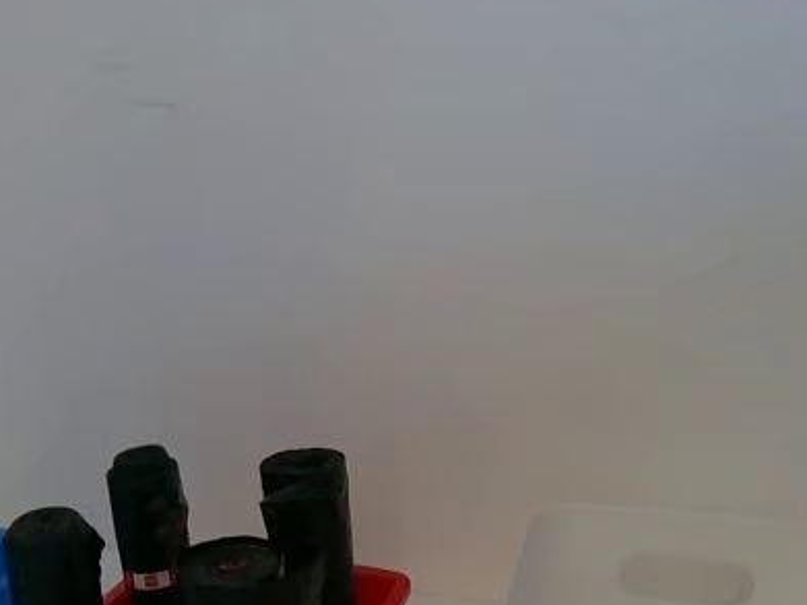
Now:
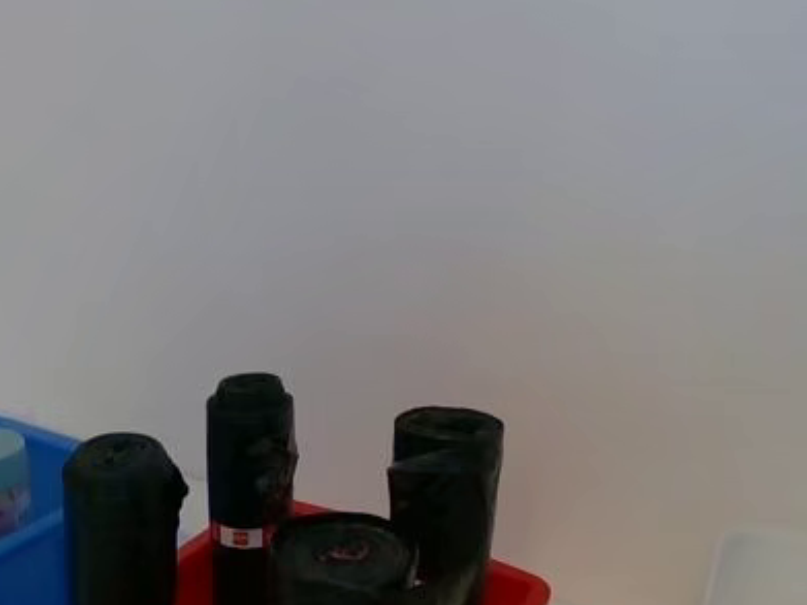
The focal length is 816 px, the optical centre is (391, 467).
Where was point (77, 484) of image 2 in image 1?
[16, 552]
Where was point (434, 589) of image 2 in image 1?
[296, 577]
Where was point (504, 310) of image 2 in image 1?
[342, 363]
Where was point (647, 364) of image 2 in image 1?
[460, 390]
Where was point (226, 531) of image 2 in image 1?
[138, 577]
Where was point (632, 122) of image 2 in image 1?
[413, 207]
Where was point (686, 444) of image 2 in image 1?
[502, 449]
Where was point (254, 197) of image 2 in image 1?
[119, 297]
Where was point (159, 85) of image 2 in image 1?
[22, 213]
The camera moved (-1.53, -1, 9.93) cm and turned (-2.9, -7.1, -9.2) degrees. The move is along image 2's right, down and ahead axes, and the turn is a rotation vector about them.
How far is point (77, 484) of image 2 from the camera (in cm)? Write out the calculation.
Match in image 1: (16, 552)
Lens distortion: small
With the camera's turn undone = (16, 552) rotated by (2.9, 7.1, 9.2) degrees = (128, 457)
Disparity in x = 128 - 77 = 51 px
Pixels from centre = 128 - 391 = -263 px
Depth = (focal length × move right - pixels from centre × move ahead) / disparity = (816 × (-1.53) - (-263) × 9.93) / 51 = (-1248.48 - (-2611.59)) / 51 = 1363.11 / 51 = 26.7 cm
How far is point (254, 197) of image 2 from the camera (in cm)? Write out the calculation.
Match in image 1: (119, 297)
Lens distortion: small
With the camera's turn undone = (119, 297) rotated by (2.9, 7.1, 9.2) degrees = (257, 227)
Disparity in y = 227 - 197 = 30 px
Pixels from centre = 227 - 467 = -240 px
Depth = (focal length × move down - pixels from centre × move ahead) / disparity = (816 × (-1) - (-240) × 9.93) / 30 = (-816 - (-2383.2)) / 30 = 1567.2 / 30 = 52.2 cm
